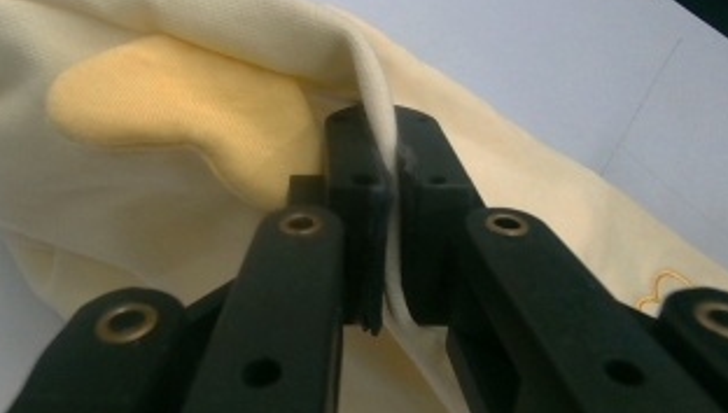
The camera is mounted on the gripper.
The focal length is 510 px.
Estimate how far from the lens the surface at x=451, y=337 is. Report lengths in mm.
89 mm

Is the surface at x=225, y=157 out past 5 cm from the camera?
yep

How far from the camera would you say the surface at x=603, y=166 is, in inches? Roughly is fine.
12 in

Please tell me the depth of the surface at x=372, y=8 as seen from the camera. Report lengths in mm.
299 mm

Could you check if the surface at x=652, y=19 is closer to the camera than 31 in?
yep

